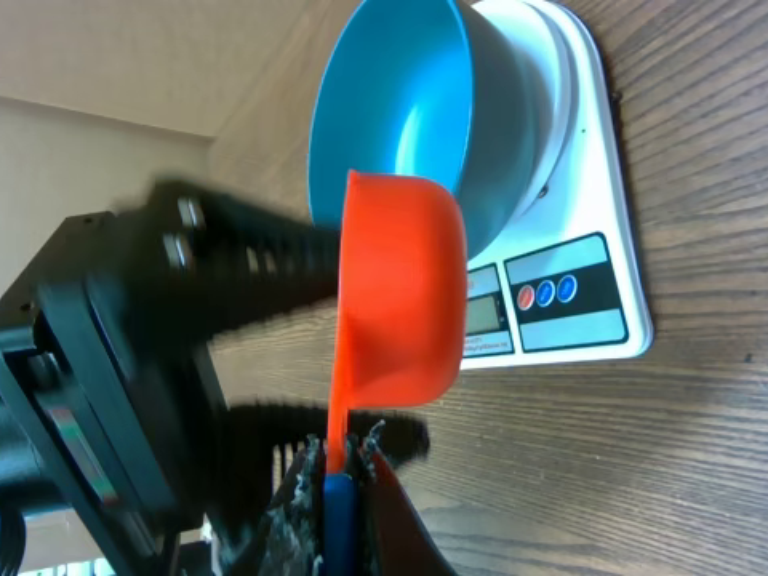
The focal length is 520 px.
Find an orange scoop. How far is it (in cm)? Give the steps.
Position in the image: (404, 242)
Opposite edges: (338, 322), (463, 331)
Apparent span = √((463 - 338)² + (331 - 322)²) = 125 px
Real span ≈ 2.4 cm
Depth = focal length × real span / apparent span = 520 × 2.4 / 125 = 10.0 cm
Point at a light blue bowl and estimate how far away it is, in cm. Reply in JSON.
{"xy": [426, 112], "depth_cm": 34.3}
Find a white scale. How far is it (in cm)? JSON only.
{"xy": [557, 306], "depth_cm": 28.0}
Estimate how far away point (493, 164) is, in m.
0.237
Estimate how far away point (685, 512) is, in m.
0.237
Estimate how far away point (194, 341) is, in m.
0.118
